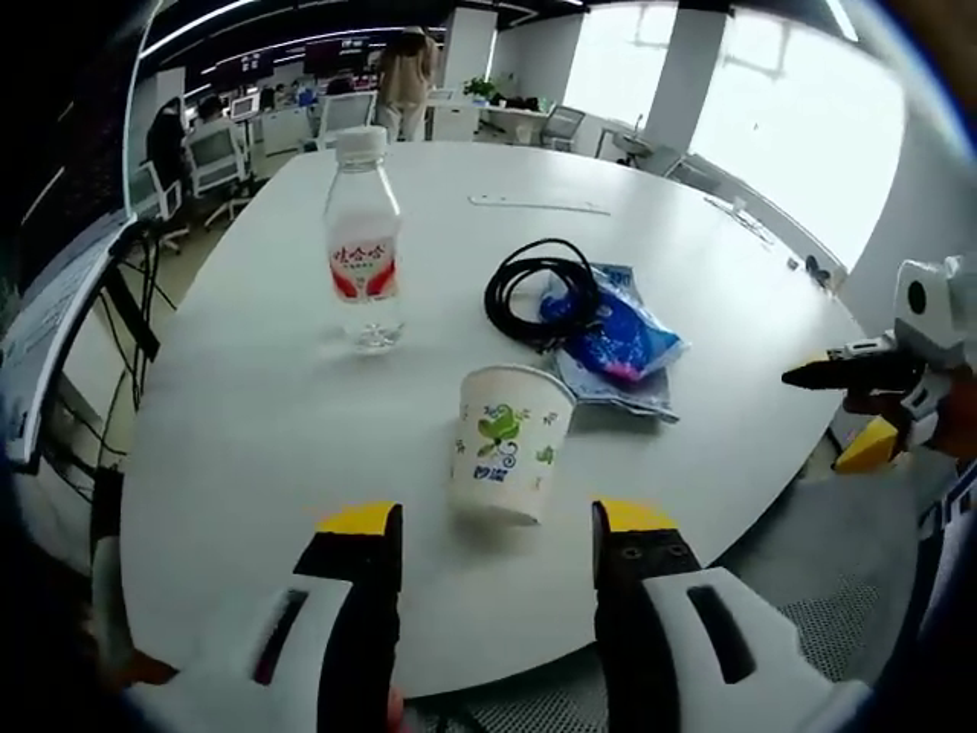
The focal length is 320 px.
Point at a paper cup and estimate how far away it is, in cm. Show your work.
Location: (516, 408)
Endpoints: (457, 431), (557, 453)
Size in pixels = sqrt((557 - 457)^2 + (453 - 431)^2) = 102 px
Real size: about 5.6 cm
Depth = focal length * real size / size in pixels = 320 * 5.6 / 102 = 17.6 cm
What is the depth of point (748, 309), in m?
0.45
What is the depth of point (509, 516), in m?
0.15
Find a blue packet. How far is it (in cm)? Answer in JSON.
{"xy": [629, 344], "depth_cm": 27.2}
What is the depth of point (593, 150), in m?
2.70
